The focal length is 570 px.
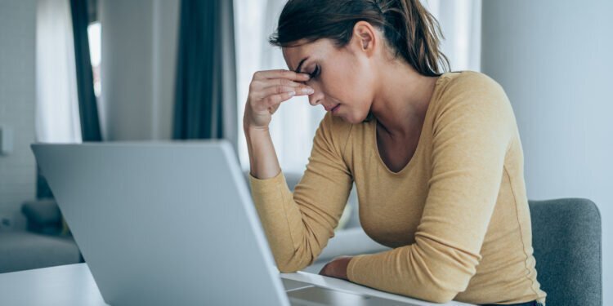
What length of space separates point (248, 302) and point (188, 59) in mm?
4463

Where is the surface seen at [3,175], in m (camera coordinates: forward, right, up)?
(3.08, -1.64, -0.12)

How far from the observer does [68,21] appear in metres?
4.96

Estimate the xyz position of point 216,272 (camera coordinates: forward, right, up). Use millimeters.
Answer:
(572, -91, -120)

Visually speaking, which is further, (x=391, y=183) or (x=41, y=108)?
(x=41, y=108)

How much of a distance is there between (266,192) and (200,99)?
3.64 metres

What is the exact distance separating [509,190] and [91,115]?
475 centimetres

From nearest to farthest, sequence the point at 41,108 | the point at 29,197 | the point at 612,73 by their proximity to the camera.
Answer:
the point at 612,73 → the point at 29,197 → the point at 41,108

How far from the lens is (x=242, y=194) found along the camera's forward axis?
0.50m

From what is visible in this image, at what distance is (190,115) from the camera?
475 centimetres

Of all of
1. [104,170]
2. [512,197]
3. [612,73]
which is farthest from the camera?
[612,73]

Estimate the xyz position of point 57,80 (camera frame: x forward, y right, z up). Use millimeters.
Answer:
(4734, -2074, 606)

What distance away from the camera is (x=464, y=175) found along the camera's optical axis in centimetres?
92

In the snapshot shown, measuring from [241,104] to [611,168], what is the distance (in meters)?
3.25

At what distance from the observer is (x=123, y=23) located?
5316 mm

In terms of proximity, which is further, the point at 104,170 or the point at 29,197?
the point at 29,197

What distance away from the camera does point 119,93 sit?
5348 mm

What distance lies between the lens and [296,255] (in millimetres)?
1206

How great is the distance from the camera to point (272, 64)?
427 centimetres

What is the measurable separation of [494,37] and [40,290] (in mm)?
1642

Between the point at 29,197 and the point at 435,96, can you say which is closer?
the point at 435,96

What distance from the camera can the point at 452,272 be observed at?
34.5 inches

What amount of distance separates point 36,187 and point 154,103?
2.07 metres
